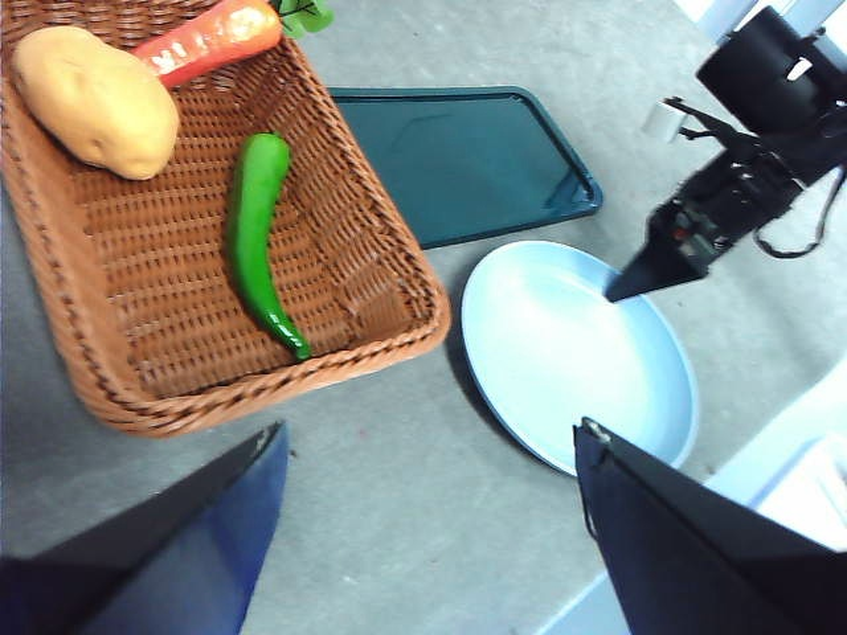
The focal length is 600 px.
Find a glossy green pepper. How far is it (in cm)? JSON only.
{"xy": [254, 238], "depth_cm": 35.7}
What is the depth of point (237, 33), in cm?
39.1
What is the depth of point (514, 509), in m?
0.37
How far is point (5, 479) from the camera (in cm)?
27.4
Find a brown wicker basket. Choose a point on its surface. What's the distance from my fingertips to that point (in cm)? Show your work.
Where the fingertips would meet: pixel (432, 439), depth ~ 13.3 cm
Brown wicker basket: pixel (385, 319), depth ~ 37.0 cm
Ahead = object depth - fingertip depth = 37.0 - 13.3 = 23.7 cm
Right of the fingertips ~ -2.9 cm
Down from the fingertips ~ -2.6 cm
Total distance = sqrt(ahead**2 + right**2 + down**2) = sqrt(23.7**2 + (-2.9)**2 + (-2.6)**2) = 24.0 cm
